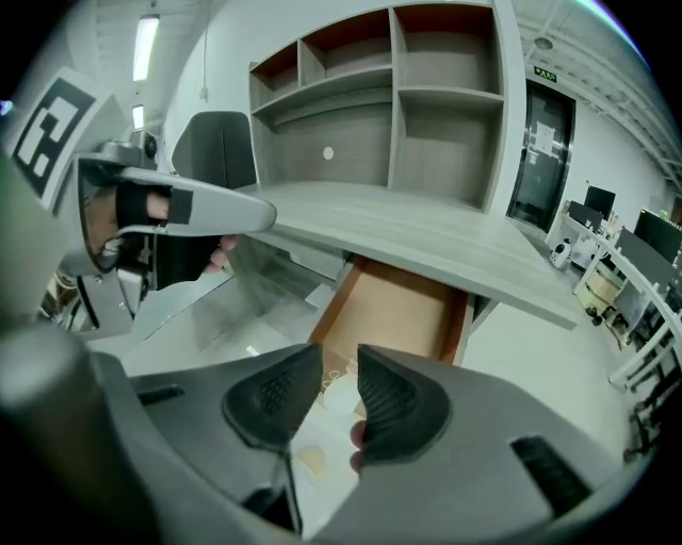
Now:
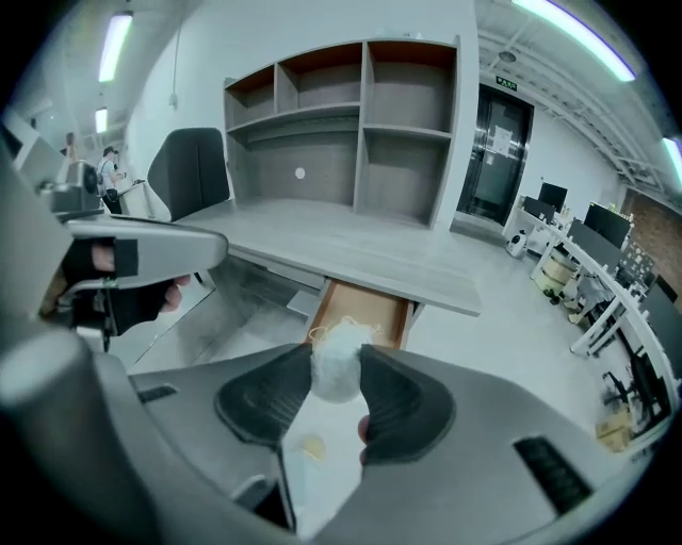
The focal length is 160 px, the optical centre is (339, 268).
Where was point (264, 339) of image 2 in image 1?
[280, 331]
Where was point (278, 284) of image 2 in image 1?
[299, 276]
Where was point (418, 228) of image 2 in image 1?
[469, 210]
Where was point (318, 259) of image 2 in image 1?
[334, 227]
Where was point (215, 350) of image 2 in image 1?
[230, 337]
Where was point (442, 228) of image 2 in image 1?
[497, 214]
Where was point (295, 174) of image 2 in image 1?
[323, 154]
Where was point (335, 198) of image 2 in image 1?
[367, 179]
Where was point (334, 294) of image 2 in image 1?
[357, 284]
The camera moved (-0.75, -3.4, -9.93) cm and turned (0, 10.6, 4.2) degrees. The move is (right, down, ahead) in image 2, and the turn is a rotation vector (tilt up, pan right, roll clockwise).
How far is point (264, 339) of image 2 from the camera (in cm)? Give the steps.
Match in image 1: (280, 331)
Lens distortion: too large to triangulate
Estimated depth ≈ 88.3 cm
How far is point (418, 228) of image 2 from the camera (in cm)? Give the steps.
Match in image 1: (469, 210)
Lens distortion: too large to triangulate
Estimated depth ≈ 46.1 cm
